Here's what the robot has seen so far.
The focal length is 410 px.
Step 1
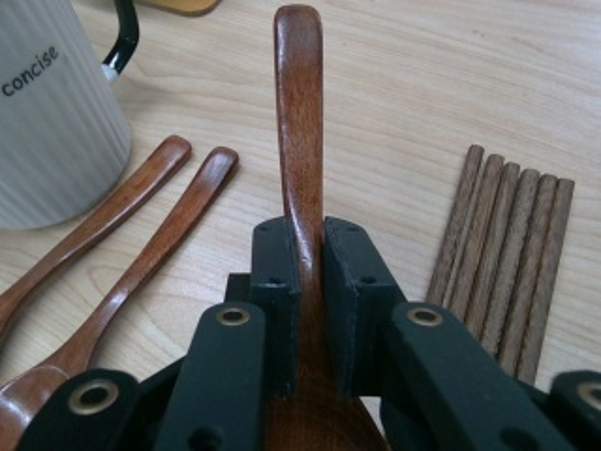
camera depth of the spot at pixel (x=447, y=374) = 59 millimeters
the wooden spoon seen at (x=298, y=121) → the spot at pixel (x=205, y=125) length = 124 millimeters
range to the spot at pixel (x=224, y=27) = 259 millimeters
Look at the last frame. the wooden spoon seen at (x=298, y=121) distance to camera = 106 millimeters
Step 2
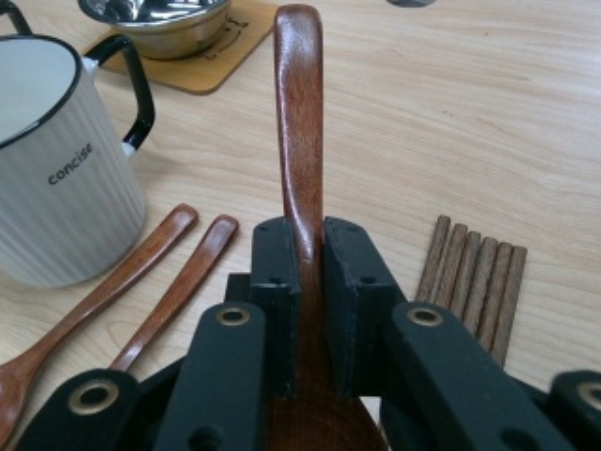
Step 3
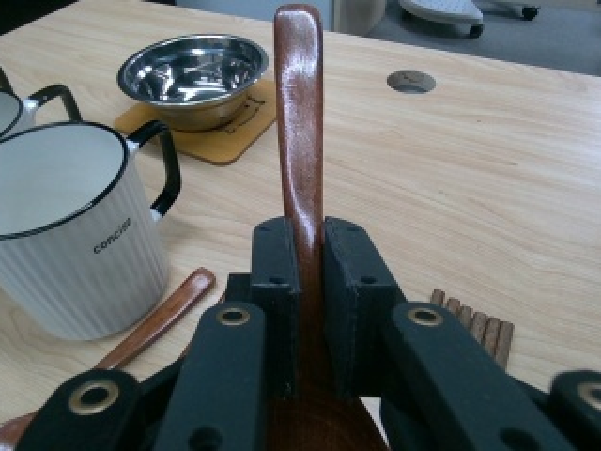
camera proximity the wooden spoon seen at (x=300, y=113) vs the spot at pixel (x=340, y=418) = The spot at pixel (x=340, y=418)
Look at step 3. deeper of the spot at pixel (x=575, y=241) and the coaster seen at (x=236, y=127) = The coaster seen at (x=236, y=127)
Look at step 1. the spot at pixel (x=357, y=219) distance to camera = 186 millimeters
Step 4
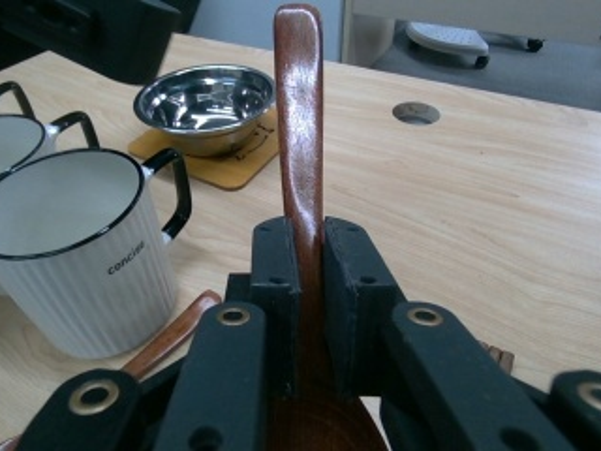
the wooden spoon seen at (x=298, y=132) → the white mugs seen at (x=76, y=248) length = 125 millimeters
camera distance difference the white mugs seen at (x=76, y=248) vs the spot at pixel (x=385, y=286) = 96 millimeters
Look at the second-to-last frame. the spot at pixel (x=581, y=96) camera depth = 409 millimeters
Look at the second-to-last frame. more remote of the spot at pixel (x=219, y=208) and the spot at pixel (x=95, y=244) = The spot at pixel (x=219, y=208)
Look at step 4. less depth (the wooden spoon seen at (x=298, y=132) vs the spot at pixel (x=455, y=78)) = The wooden spoon seen at (x=298, y=132)
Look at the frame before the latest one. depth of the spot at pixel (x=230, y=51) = 396 millimeters
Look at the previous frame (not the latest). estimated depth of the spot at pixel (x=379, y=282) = 78 millimeters
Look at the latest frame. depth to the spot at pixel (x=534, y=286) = 282 millimeters
